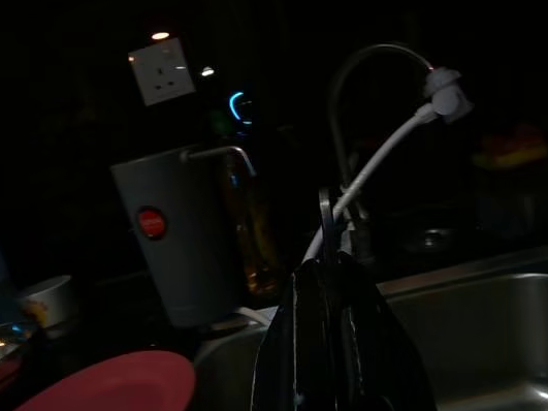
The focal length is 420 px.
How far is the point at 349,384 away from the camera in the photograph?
66 mm

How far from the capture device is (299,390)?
0.065 meters

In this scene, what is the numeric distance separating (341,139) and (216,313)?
29.7cm

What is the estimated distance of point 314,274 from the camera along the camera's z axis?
0.089 m

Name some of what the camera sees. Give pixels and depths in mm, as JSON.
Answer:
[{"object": "thin metal utensil", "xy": [326, 215], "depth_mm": 111}]

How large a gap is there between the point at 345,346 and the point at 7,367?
0.535m

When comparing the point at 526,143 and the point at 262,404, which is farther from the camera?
the point at 526,143

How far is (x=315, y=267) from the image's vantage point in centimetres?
9.1

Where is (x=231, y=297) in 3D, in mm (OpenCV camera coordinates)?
(-61, 131, 597)

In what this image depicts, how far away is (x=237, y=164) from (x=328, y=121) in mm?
140

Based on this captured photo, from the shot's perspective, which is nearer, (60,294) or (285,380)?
(285,380)

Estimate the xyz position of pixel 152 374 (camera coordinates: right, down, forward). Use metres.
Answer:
(-0.133, 0.183, 0.457)

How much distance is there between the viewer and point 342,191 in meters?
0.601

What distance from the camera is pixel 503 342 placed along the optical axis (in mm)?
533

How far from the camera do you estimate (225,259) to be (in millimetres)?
589

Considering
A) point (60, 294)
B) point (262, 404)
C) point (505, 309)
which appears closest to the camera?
point (262, 404)

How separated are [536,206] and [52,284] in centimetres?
76.2

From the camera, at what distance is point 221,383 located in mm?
555
